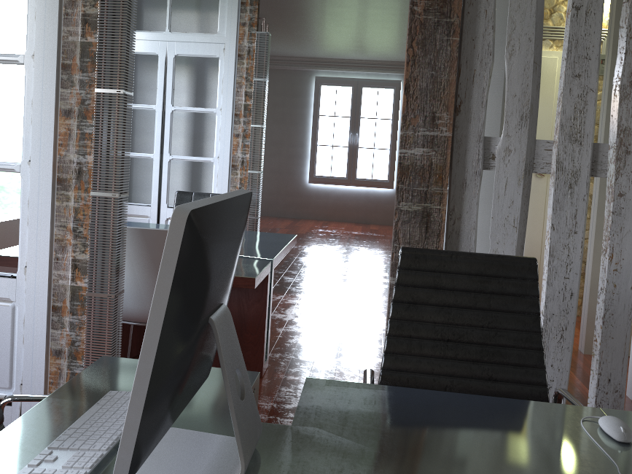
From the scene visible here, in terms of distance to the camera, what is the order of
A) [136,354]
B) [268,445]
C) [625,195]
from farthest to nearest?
[136,354], [625,195], [268,445]

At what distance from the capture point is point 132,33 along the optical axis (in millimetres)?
2438

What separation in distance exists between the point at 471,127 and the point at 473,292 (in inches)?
24.4

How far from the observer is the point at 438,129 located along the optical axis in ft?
7.39

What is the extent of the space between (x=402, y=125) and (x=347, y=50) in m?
8.80

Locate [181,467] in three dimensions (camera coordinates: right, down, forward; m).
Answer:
(-0.24, 0.40, 1.16)

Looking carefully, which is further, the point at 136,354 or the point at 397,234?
the point at 136,354

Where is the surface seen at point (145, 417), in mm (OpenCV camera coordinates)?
(-249, 262, 956)

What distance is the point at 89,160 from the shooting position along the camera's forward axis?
248 cm

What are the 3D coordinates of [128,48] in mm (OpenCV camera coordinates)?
(-728, -731, 2441)

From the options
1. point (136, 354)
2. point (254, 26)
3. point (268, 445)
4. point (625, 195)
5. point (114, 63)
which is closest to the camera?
point (268, 445)

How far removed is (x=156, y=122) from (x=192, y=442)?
472 centimetres

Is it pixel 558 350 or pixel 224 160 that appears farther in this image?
pixel 224 160

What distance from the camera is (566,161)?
89.3 inches

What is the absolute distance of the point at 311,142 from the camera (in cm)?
1192

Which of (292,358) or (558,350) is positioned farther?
(292,358)

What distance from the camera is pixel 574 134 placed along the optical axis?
2.25 meters

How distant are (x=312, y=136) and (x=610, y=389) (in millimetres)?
9905

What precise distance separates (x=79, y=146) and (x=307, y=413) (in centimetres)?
156

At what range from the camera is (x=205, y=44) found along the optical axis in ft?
18.0

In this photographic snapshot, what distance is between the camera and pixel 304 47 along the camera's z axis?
414 inches

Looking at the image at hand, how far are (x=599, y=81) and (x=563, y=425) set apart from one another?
480 cm

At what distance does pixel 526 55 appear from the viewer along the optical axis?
2235 millimetres
